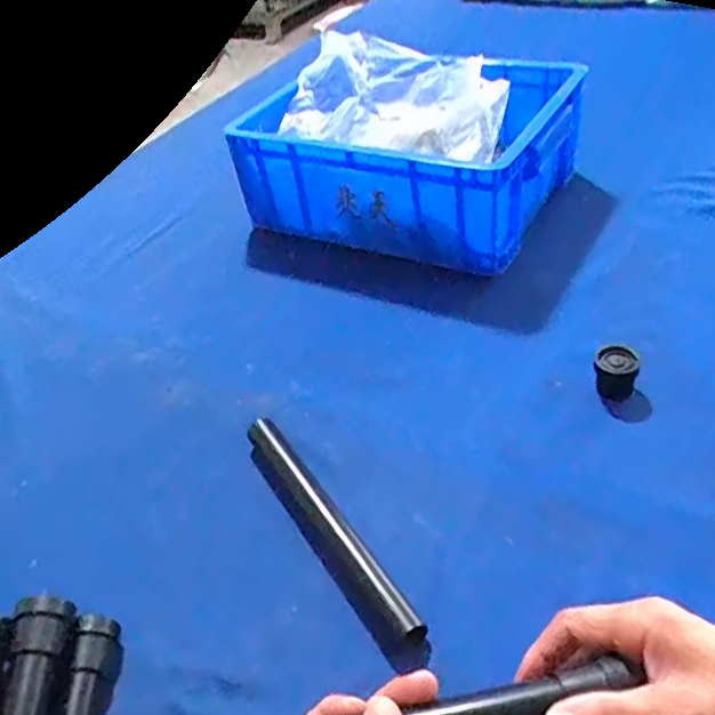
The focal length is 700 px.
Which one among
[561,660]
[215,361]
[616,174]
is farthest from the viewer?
[616,174]

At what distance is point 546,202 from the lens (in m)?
0.76

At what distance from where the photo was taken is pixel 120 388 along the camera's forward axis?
2.122ft

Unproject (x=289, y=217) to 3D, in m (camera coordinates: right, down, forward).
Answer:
(-0.076, -0.157, 0.785)

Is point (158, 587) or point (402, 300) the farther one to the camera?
point (402, 300)

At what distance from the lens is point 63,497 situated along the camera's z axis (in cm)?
57.5

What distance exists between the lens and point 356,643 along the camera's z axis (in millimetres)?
446

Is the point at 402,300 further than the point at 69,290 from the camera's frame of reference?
No

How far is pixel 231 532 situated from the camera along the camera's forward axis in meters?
0.52

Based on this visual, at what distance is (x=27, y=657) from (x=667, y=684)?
1.158ft

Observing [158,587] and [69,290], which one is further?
[69,290]

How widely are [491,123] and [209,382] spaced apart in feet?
1.22

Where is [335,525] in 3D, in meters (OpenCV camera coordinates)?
(-0.016, 0.118, 0.488)

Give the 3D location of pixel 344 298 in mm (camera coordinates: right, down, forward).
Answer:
(-13, -60, 714)

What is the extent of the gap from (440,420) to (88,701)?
321 millimetres

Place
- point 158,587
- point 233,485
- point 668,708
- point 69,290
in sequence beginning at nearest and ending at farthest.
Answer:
point 668,708 < point 158,587 < point 233,485 < point 69,290

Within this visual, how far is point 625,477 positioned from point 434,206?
307 millimetres

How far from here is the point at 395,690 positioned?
352mm

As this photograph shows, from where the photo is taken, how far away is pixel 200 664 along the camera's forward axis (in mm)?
452

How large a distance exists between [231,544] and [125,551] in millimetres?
85

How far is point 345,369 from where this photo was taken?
0.63 m

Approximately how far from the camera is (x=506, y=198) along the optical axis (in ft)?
2.13

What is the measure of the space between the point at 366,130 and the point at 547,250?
0.826ft
